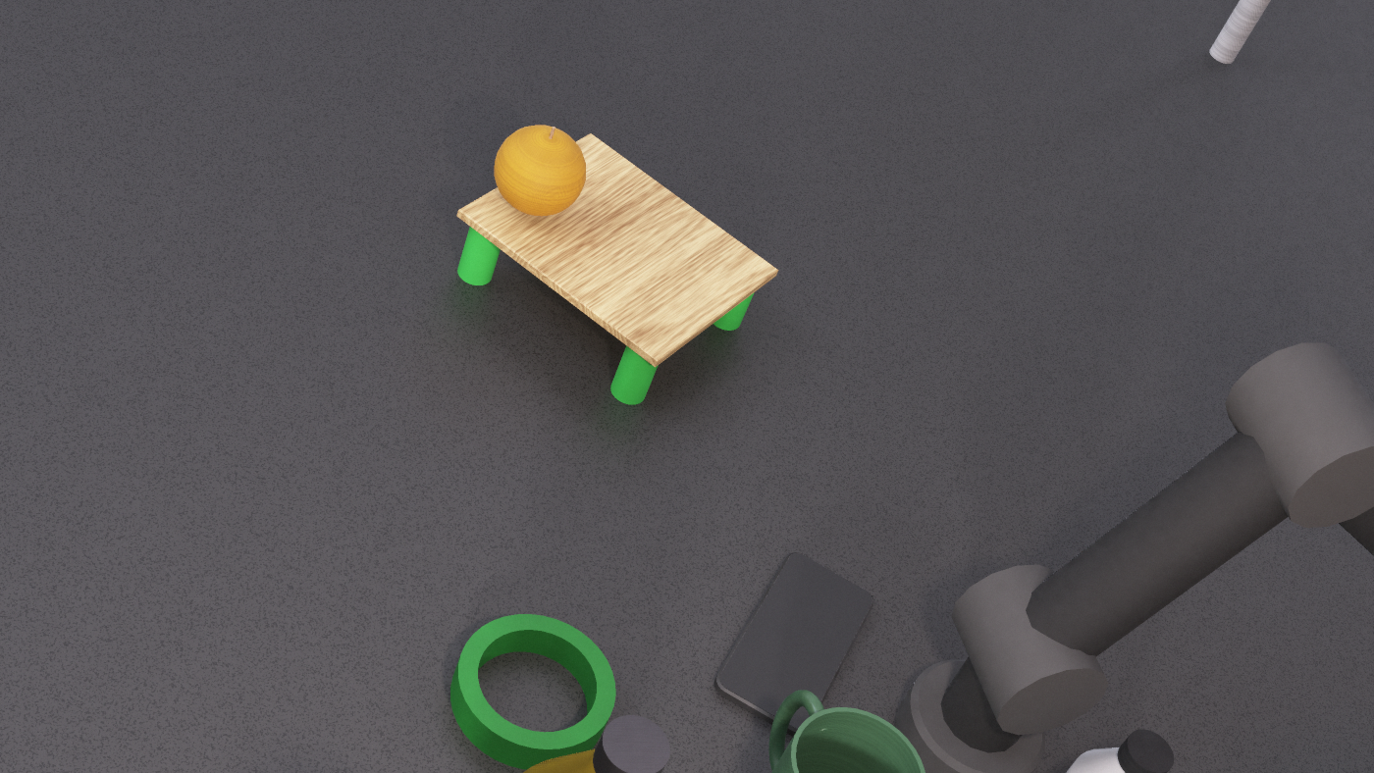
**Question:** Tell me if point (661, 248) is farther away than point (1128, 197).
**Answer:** no

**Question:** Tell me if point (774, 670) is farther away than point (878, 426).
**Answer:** no

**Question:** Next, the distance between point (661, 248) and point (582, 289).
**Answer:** The Euclidean distance from point (661, 248) to point (582, 289) measures 0.09 m.

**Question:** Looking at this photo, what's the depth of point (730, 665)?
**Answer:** In camera coordinates, point (730, 665) has a depth of 1.23 m.

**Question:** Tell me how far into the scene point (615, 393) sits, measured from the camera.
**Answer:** The depth of point (615, 393) is 1.38 m.

